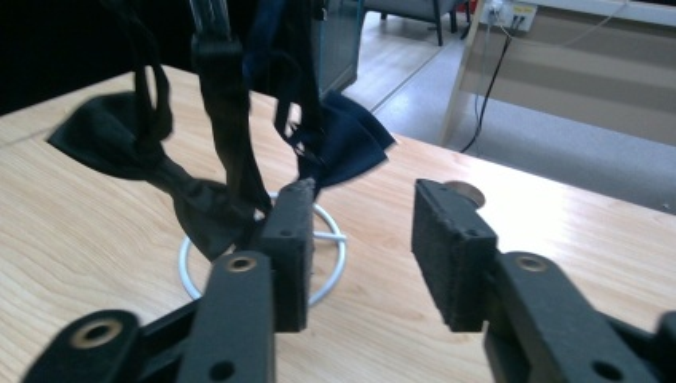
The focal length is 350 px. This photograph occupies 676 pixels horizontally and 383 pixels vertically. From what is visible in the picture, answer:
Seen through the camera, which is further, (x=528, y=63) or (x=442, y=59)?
(x=442, y=59)

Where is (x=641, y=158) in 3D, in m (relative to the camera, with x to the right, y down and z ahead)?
(1.491, -0.158, 1.683)

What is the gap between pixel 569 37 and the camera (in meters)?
1.124

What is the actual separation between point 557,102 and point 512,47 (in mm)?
263

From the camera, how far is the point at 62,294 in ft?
0.825

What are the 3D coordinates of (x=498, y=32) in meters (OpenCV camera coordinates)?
(0.564, -0.554, 1.206)

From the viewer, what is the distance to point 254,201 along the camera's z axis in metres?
0.179

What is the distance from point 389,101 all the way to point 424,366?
1898 millimetres

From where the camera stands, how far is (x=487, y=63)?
127.7 centimetres

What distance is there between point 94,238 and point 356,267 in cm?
22.3

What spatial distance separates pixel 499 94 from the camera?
4.338ft

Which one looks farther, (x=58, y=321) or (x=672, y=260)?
(x=672, y=260)

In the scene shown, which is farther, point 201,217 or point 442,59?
point 442,59

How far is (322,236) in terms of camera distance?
0.306 meters

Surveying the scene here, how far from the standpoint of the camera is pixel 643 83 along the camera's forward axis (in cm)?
110.6

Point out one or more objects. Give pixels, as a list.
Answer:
- small dark round disc (464, 192)
- black bow tie (180, 198)

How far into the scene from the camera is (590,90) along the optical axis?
1.183 meters

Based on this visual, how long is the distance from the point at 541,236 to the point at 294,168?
258mm
